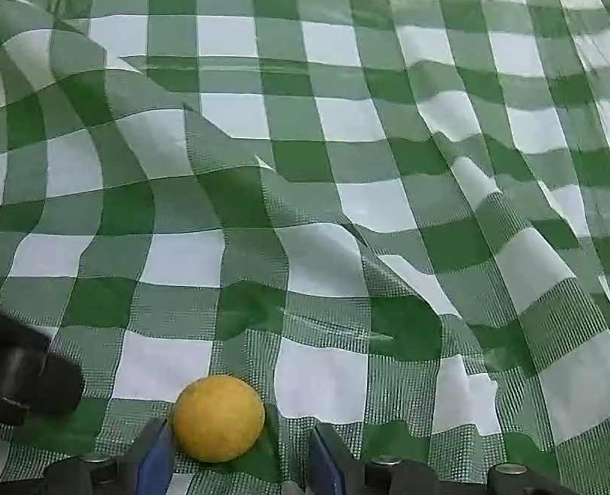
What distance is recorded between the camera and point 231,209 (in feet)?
0.733

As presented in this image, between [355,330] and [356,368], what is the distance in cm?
1.7

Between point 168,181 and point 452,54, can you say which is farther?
point 452,54

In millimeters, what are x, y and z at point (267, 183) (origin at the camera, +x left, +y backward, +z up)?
(15, -221, 25)

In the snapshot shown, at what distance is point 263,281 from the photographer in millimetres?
214

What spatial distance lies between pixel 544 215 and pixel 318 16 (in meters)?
0.172

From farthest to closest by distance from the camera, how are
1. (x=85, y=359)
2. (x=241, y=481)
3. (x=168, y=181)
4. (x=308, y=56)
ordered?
(x=308, y=56), (x=168, y=181), (x=85, y=359), (x=241, y=481)

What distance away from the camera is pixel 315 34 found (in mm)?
312

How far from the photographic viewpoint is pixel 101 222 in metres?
0.243

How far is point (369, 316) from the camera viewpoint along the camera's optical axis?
0.667 ft

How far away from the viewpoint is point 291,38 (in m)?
0.307

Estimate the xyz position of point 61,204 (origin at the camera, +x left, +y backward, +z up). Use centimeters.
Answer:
(11.7, -25.2, 2.2)

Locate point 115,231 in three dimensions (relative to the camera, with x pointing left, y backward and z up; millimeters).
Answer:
(84, -239, 8)

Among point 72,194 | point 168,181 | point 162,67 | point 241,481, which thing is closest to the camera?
point 241,481

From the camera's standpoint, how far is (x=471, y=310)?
216 mm

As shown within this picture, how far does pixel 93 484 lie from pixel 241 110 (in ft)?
0.727

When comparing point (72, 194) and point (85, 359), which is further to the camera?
point (72, 194)

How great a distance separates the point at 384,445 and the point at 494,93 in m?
0.229

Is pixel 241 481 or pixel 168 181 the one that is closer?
pixel 241 481

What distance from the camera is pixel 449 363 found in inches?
7.31

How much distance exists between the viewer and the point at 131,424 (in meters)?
0.162

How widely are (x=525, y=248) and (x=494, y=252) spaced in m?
0.015
